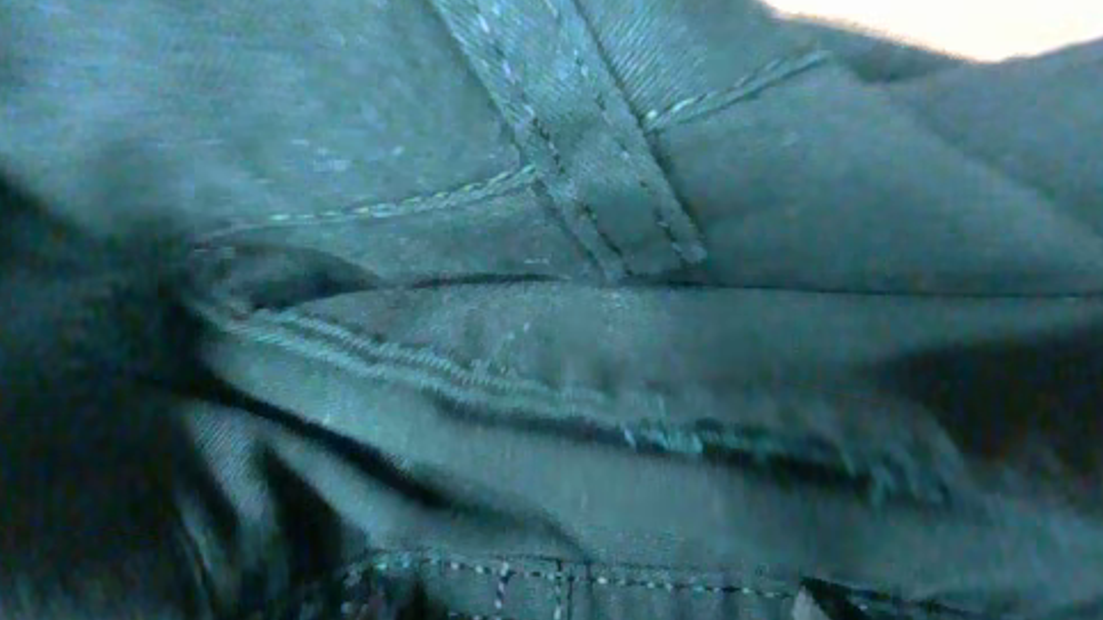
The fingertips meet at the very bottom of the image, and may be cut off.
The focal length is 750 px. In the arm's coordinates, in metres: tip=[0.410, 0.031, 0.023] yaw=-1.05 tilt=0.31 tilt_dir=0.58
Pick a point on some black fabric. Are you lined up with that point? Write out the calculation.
Black fabric: at (509, 280)
Going straight down, the gripper lands at: (593, 578)
Offset right in the image ≈ -0.013 m
Offset up in the image ≈ 0.041 m
Image right, in the arm's axes = (cos(yaw), sin(yaw)) = (cos(-1.05), sin(-1.05)) = (0.498, -0.867)
Image up, in the arm's axes = (-sin(yaw), cos(yaw)) = (0.867, 0.498)
Move = offset right × image right + offset up × image up = -0.013 × (0.498, -0.867) + 0.041 × (0.867, 0.498) = (0.029, 0.032) m
Target = tip + move = (0.410, 0.031) + (0.029, 0.032) = (0.439, 0.063) m
Length of the move = √(0.029² + 0.032²) = 0.043 m
Lined up (within 0.02 m)? 0.043 ≥ 0.02, so no
